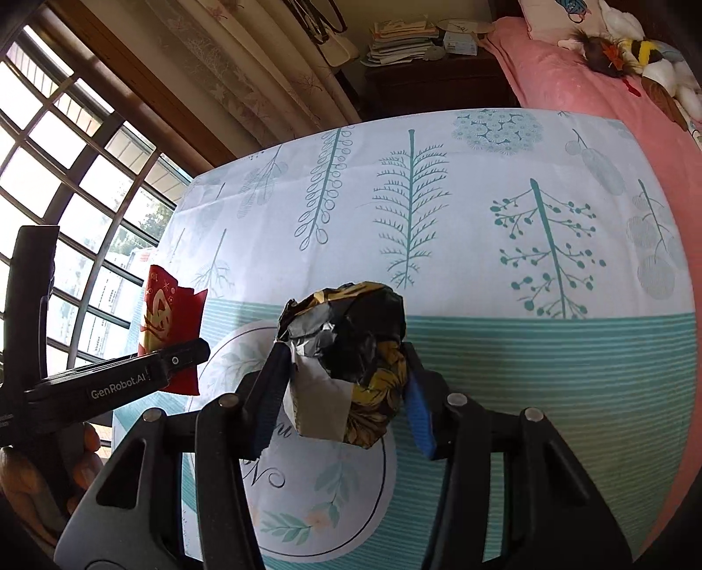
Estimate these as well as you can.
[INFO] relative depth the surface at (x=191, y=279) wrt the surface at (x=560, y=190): 145 millimeters
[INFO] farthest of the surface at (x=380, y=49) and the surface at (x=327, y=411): The surface at (x=380, y=49)
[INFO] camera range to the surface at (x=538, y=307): 126 millimeters
